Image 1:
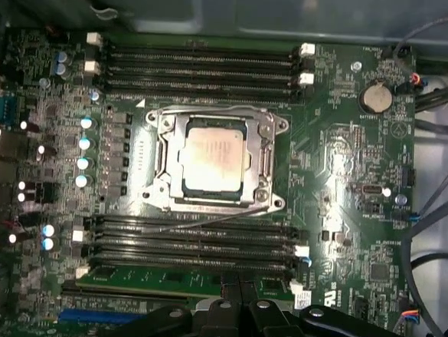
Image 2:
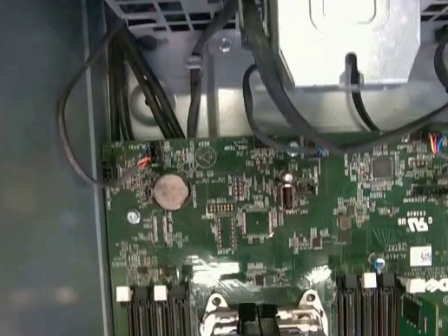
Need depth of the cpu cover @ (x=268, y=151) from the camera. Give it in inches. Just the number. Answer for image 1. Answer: 8.4
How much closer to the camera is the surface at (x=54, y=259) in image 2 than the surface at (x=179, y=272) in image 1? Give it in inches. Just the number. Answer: 2.0
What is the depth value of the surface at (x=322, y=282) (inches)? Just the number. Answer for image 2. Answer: 7.8
